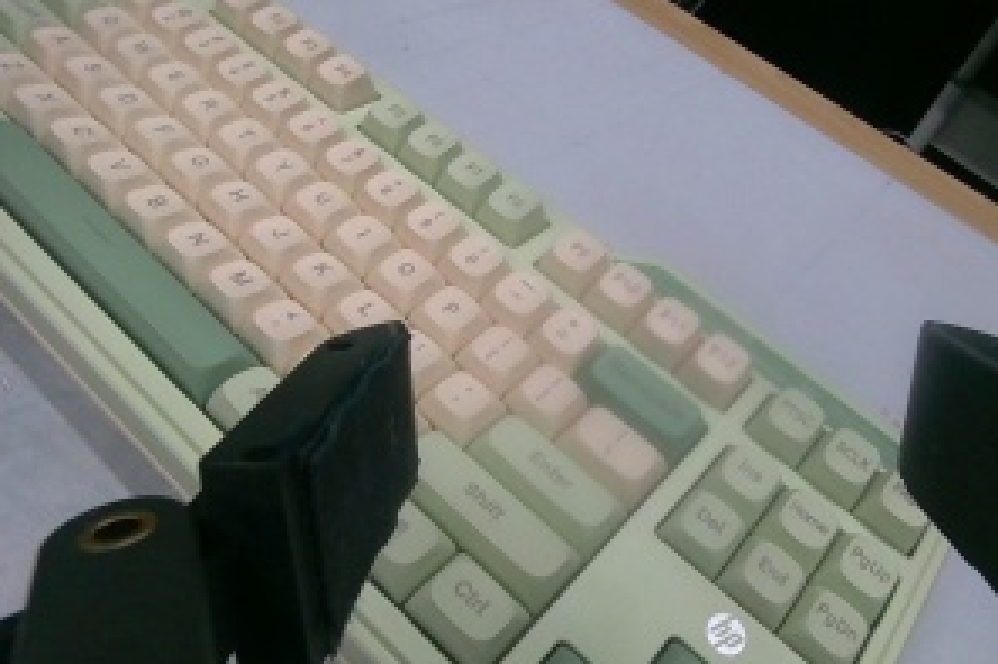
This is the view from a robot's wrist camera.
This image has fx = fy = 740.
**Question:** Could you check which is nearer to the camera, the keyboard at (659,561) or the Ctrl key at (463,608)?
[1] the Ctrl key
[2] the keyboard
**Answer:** 1

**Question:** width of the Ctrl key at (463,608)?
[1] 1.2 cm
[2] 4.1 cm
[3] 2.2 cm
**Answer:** 3

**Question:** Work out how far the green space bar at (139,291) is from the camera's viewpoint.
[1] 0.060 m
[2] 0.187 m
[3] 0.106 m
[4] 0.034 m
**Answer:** 2

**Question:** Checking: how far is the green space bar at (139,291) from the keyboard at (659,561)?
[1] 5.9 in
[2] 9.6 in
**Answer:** 1

